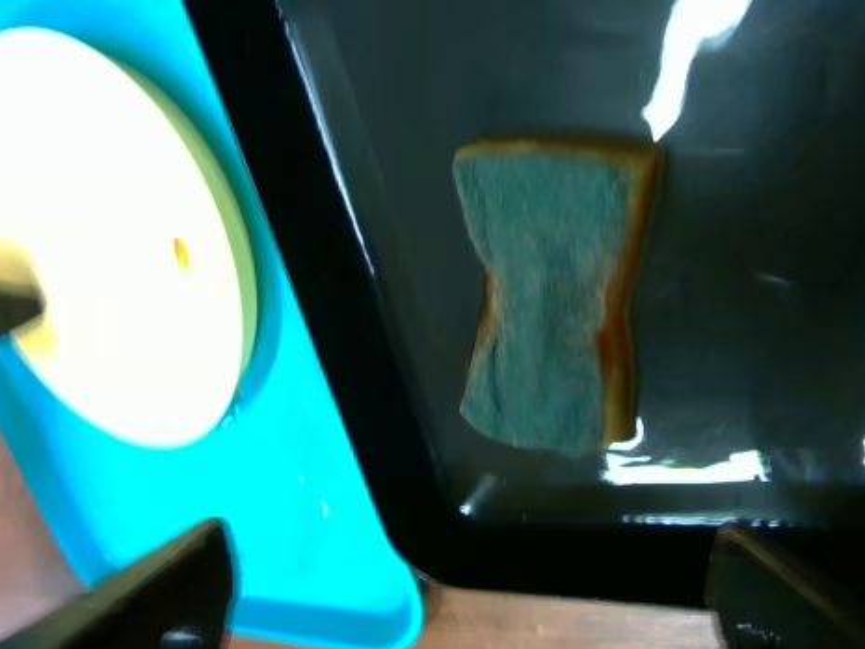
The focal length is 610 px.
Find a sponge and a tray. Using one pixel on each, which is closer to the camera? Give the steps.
Sponge: pixel (557, 194), depth ~ 16.3 cm
Tray: pixel (266, 475), depth ~ 30.8 cm
Compare the depths: 16.3 < 30.8
Answer: sponge
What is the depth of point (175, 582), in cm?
7.7
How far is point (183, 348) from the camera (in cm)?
28.9
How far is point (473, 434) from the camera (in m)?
0.23
